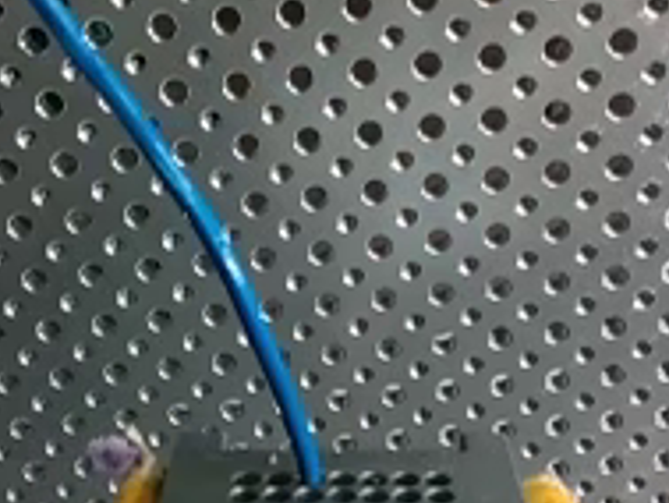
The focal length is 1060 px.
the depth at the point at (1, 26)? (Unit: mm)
335 millimetres
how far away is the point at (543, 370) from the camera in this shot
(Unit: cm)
38.6 centimetres
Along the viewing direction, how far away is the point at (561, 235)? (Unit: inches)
14.4 inches
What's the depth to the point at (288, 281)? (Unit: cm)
37.4 centimetres
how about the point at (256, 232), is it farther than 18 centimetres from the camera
yes
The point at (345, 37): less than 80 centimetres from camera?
yes
